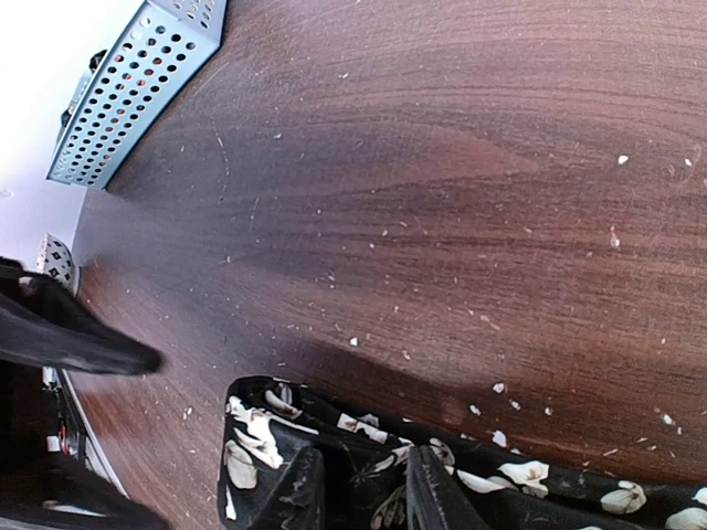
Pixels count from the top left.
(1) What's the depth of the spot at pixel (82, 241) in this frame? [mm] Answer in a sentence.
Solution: Relative to the camera, the spot at pixel (82, 241) sits at a depth of 429 mm.
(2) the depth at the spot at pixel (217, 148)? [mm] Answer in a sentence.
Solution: The camera is separated from the spot at pixel (217, 148) by 227 mm.
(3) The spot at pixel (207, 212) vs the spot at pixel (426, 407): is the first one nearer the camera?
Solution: Nope
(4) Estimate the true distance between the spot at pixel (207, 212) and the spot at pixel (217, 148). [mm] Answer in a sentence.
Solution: A straight line from the spot at pixel (207, 212) to the spot at pixel (217, 148) would be 46 mm long.
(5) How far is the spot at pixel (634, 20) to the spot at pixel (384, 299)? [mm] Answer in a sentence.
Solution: Measured in 3D, the distance from the spot at pixel (634, 20) to the spot at pixel (384, 299) is 141 mm.
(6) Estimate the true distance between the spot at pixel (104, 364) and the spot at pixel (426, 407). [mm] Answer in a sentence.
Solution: Between the spot at pixel (104, 364) and the spot at pixel (426, 407), the distance is 94 mm.
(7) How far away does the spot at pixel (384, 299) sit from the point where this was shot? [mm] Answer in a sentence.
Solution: The spot at pixel (384, 299) appears at a camera distance of 130 mm.
